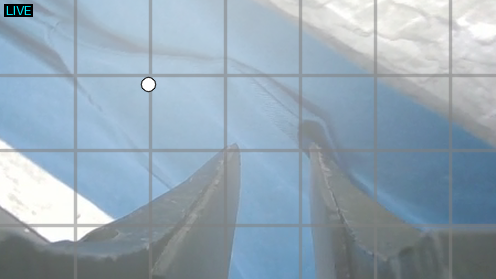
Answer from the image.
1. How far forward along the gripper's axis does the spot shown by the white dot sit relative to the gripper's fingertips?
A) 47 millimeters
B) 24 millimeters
A
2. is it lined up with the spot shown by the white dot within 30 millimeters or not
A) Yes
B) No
B
